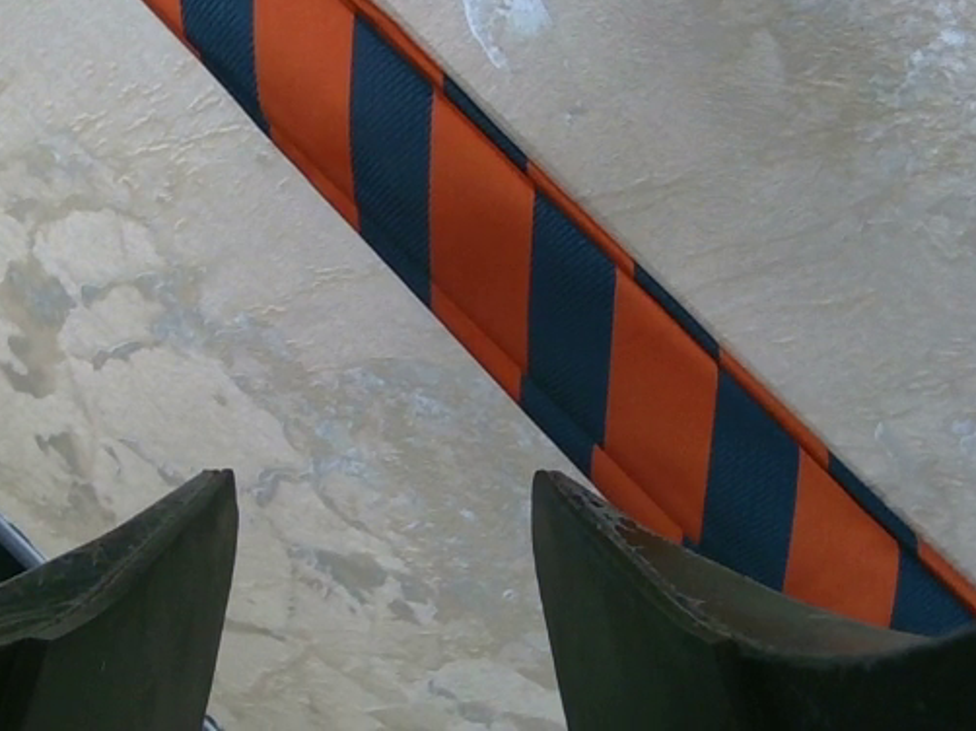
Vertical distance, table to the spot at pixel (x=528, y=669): 0 centimeters
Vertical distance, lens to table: 19 centimeters
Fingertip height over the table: 7 centimeters
